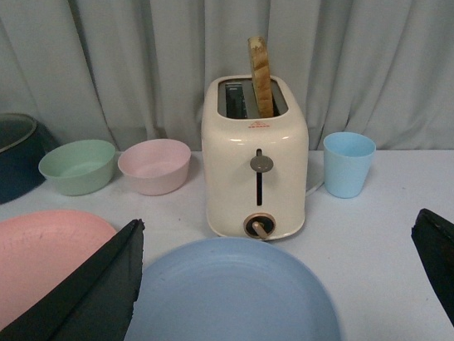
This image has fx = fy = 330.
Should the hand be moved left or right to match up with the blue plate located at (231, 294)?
Left

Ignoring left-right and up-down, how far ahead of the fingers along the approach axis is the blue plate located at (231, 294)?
Around 15.8 cm

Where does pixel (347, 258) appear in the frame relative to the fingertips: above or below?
Below

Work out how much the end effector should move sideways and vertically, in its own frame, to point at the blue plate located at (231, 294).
Left 1.7 cm and down 25.3 cm

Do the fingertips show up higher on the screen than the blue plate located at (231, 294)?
Yes

